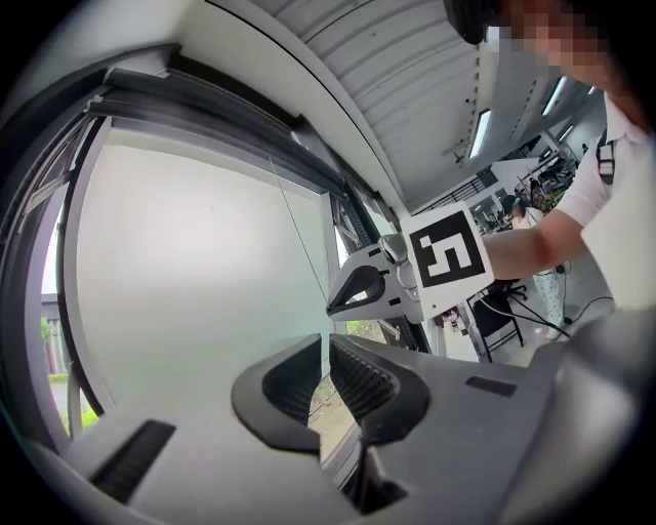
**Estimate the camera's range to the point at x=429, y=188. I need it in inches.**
130.7 inches

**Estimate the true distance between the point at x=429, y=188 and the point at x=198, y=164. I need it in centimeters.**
454.5 centimeters

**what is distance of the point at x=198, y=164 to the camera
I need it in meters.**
0.285 meters

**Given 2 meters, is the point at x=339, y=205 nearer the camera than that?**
yes

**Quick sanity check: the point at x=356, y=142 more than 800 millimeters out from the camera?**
yes

